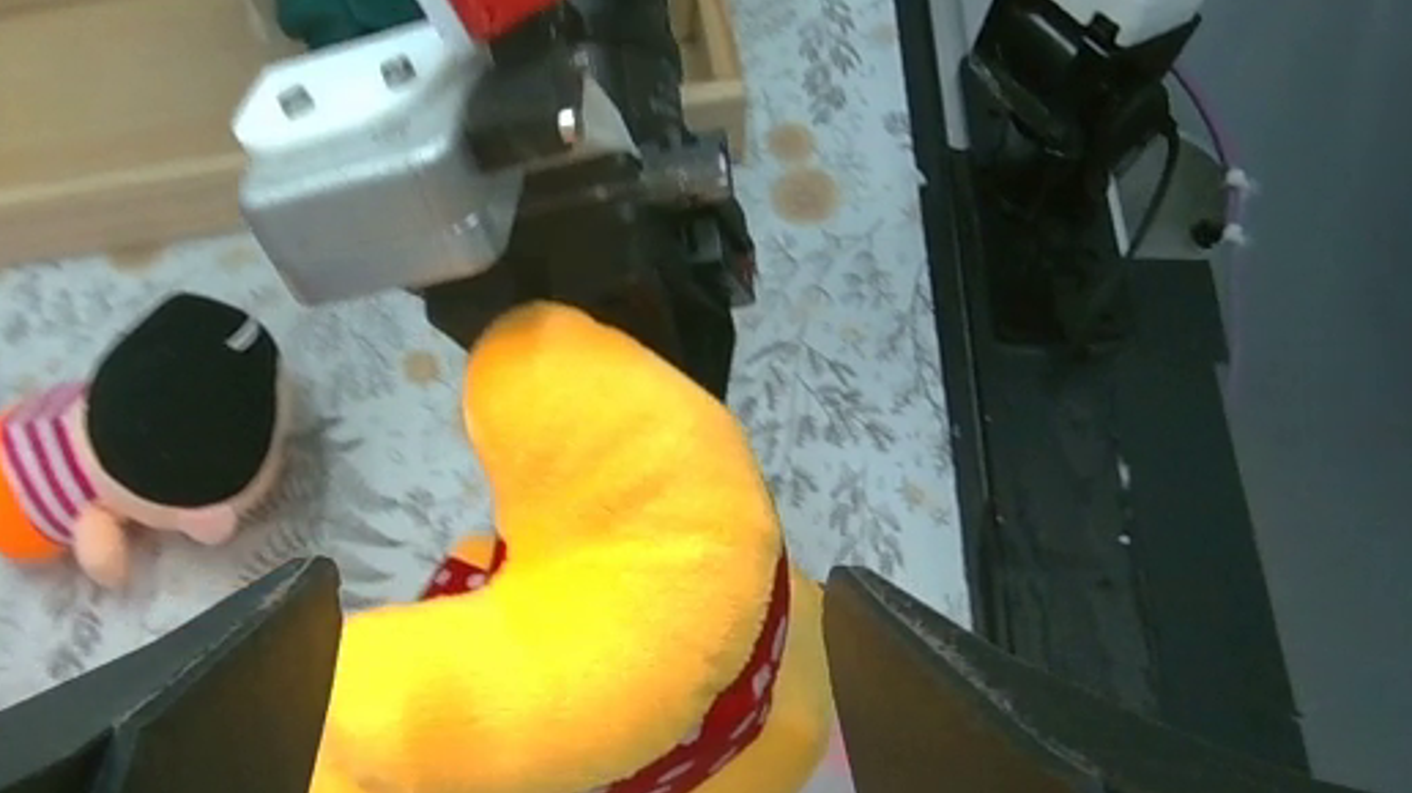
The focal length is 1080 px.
(1) Does the striped shirt at 53,490 need to be pushed right or left to be horizontally centred in the photo?
Solution: right
(2) is the doll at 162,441 too wide for a gripper opening of 7 in?
Solution: no
(3) So if the striped shirt at 53,490 were to go to where the doll at 162,441 is, what's that move in the camera's left/right, up/down and forward/back? Give it in inches. Use signs: + is right and down and forward.
Solution: (+2, -1, +0)
